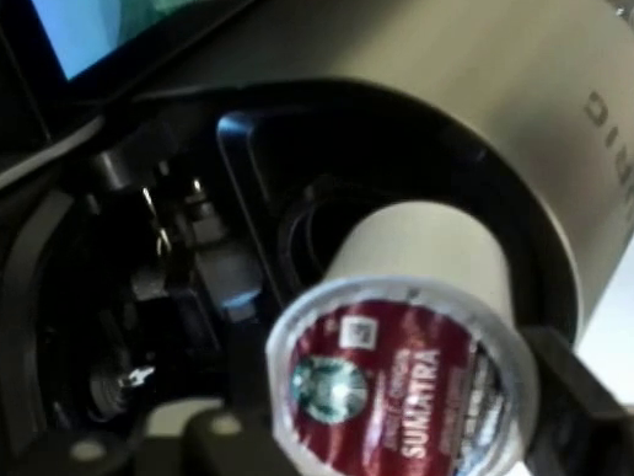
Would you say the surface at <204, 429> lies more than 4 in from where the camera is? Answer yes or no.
Yes.

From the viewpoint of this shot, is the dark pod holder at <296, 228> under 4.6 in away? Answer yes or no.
No.

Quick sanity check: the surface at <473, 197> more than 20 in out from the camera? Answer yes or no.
No.

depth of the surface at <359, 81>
8.7 in.

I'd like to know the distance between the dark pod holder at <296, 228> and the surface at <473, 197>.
2.1 in.

